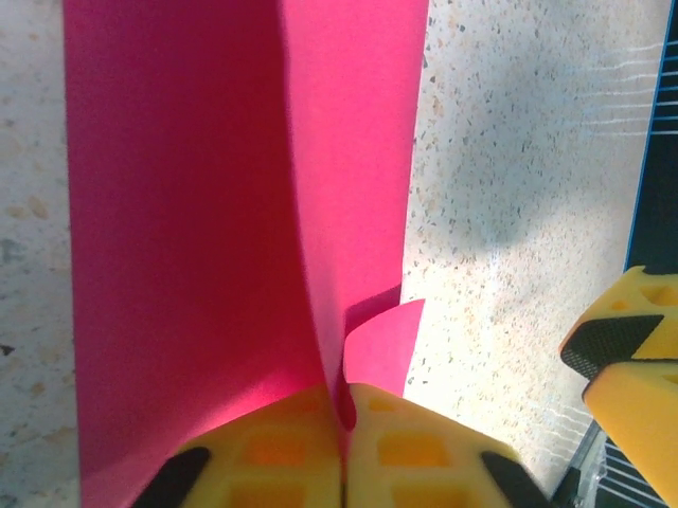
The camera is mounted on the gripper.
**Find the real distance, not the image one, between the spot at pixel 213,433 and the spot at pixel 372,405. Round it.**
0.03 metres

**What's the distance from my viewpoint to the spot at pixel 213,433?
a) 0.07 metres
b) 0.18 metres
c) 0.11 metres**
a)

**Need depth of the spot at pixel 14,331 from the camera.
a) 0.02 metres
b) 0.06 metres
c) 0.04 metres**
b)

